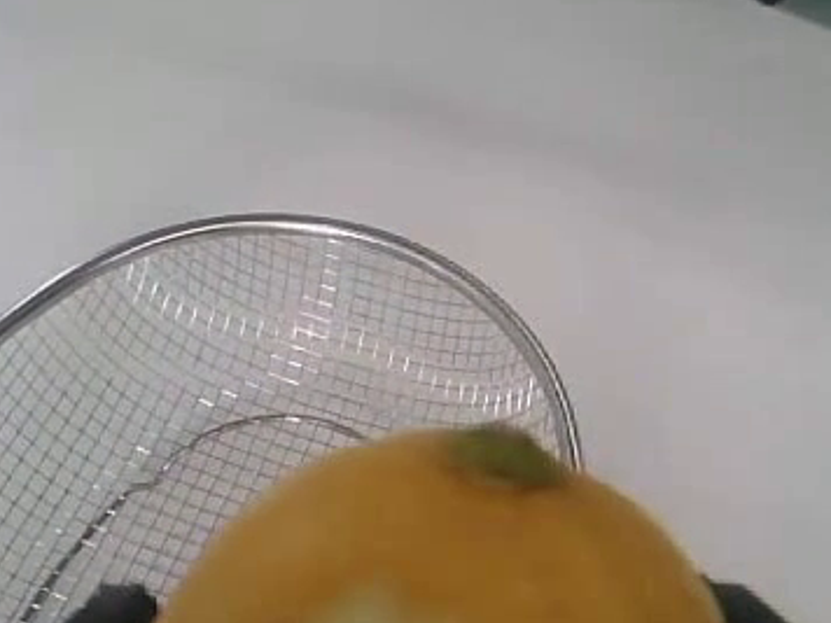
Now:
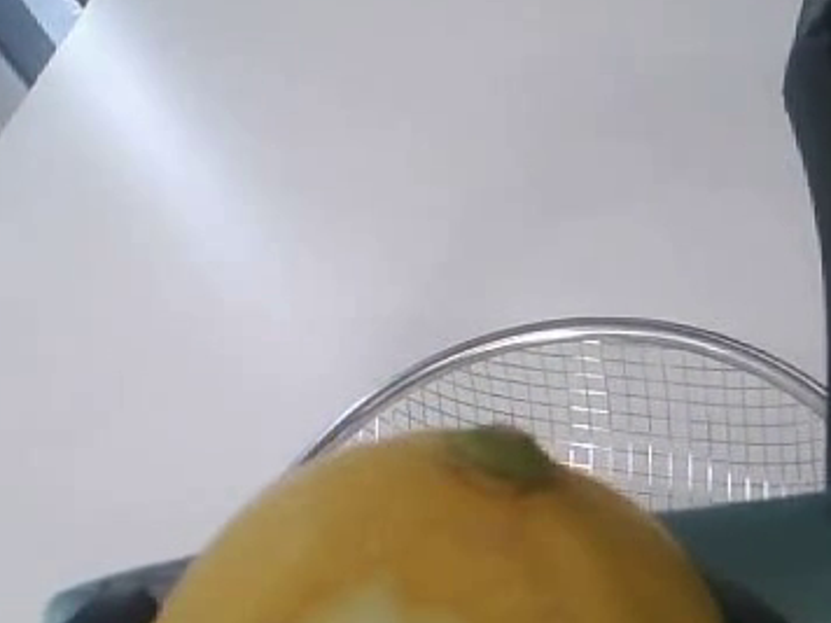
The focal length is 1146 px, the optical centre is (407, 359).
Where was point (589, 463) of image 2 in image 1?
[312, 348]
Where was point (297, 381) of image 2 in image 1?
[32, 229]
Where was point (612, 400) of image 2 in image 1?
[339, 296]
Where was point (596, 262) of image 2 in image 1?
[334, 190]
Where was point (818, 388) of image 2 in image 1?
[509, 312]
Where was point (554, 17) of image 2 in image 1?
out of view
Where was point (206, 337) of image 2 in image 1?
out of view
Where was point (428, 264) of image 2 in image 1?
[180, 155]
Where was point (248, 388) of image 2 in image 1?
out of view
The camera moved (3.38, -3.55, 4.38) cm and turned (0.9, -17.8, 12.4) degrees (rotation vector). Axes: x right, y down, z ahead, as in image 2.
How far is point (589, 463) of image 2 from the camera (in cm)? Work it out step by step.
Same point in image 1: (312, 348)
Lens distortion: small
Corrected for the turn = (312, 348) rotated by (-0.9, 17.8, -12.4) degrees = (672, 348)
Parallax in y = 348 - 463 = -115 px
Pixels from centre = 348 - 359 = -11 px
Depth = (focal length * move down - pixels from centre * move ahead) / parallax = (1146 * (-3.55) - (-11) * 4.38) / (-115) = (-4068.3 - (-48.18)) / (-115) = -4020.12 / (-115) = 35.0 cm
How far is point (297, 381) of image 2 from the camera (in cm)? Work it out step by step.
Same point in image 1: (32, 229)
Lens distortion: small
Corrected for the turn = (32, 229) rotated by (-0.9, 17.8, -12.4) degrees = (382, 295)
Parallax in y = 295 - 381 = -86 px
Pixels from centre = 295 - 359 = -64 px
Depth = (focal length * move down - pixels from centre * move ahead) / parallax = (1146 * (-3.55) - (-64) * 4.38) / (-86) = (-4068.3 - (-280.32)) / (-86) = -3787.98 / (-86) = 44.0 cm
